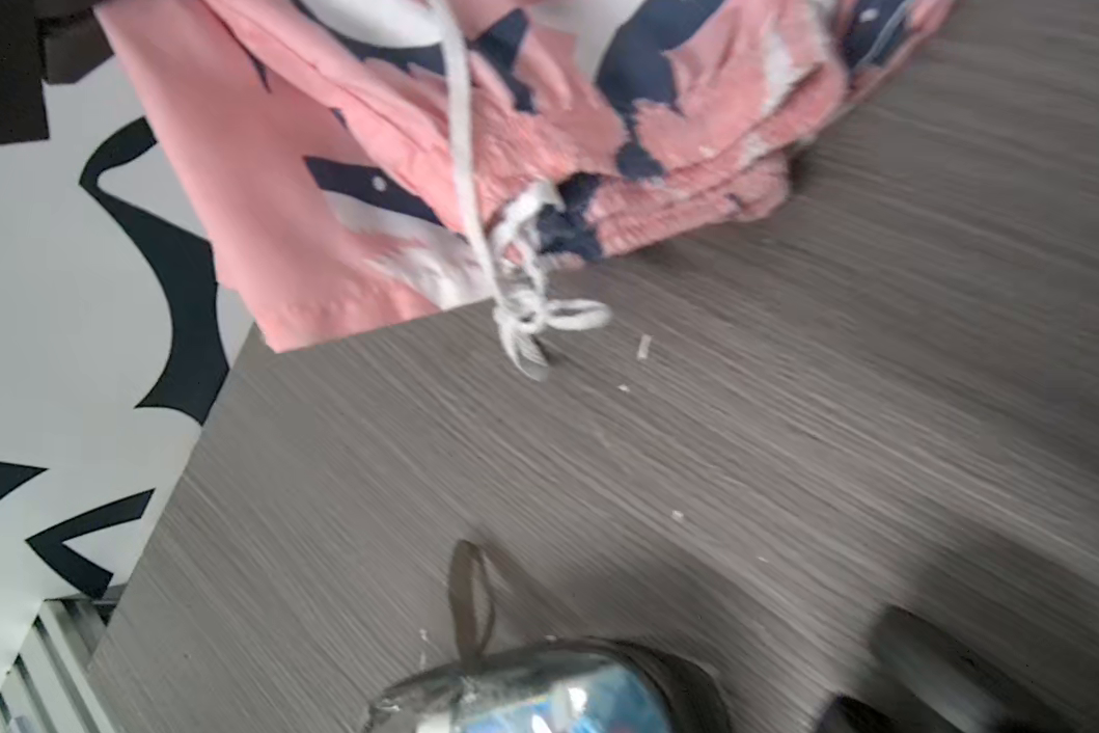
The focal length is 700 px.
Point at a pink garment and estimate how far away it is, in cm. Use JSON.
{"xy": [685, 1], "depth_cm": 26.0}
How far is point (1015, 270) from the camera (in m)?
0.231
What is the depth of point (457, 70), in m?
0.218
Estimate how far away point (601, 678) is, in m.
0.221
